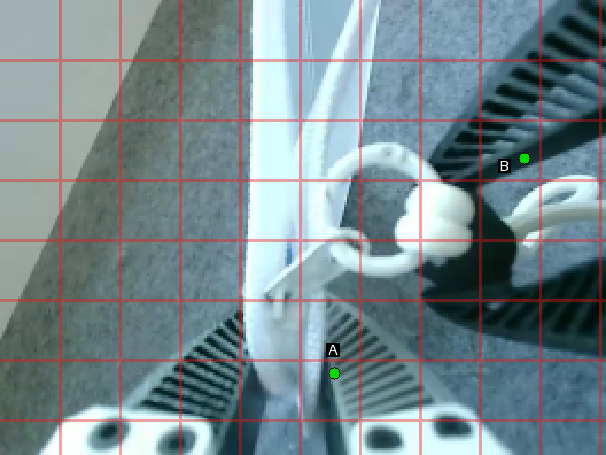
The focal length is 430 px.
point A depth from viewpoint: 83 millimeters
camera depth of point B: 82 millimeters
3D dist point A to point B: 55 millimeters
